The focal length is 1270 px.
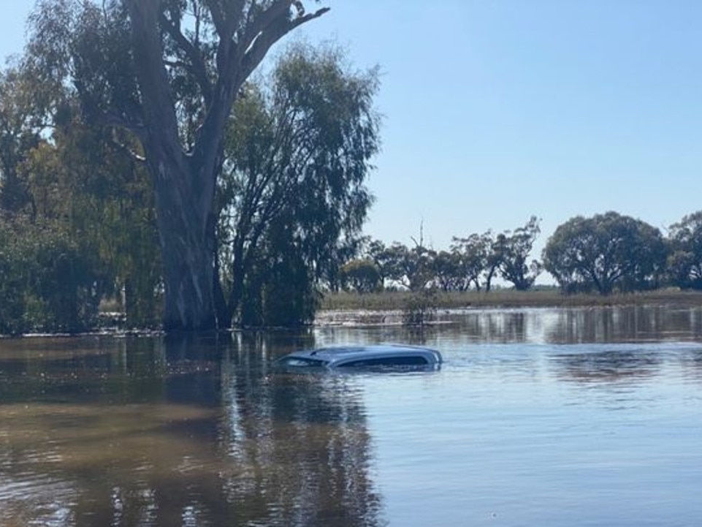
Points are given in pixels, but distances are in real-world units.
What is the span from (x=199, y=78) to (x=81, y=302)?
11.3 metres

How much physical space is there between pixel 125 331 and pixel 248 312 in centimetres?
543

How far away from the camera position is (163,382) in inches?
1054

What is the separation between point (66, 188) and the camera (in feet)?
172

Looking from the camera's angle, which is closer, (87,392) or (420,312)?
(87,392)

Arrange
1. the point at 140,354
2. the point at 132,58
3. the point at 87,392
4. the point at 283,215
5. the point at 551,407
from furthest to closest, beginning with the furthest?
the point at 283,215, the point at 132,58, the point at 140,354, the point at 87,392, the point at 551,407

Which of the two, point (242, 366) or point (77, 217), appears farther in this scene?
point (77, 217)

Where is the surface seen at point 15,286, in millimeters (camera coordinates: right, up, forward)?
(-13446, -908, 51341)

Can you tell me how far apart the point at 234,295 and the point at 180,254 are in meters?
6.93

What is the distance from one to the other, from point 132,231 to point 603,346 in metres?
23.9

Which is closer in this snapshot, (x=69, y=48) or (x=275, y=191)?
(x=69, y=48)

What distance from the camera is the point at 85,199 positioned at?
5228 cm

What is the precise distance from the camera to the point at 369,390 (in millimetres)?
23389

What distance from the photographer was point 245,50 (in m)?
49.8

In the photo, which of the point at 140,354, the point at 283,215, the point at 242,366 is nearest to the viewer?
the point at 242,366

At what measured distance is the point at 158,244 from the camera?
53817 millimetres

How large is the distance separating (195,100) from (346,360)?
26796mm

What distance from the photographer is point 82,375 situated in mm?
29174

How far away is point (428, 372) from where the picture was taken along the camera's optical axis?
27392mm

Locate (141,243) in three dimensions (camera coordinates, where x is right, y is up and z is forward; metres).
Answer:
(-8.77, 0.83, 53.46)

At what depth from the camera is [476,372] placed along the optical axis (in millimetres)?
27322

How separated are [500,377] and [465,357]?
6.24m

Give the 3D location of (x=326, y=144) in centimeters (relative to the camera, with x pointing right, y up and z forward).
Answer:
(-106, 525, 5613)
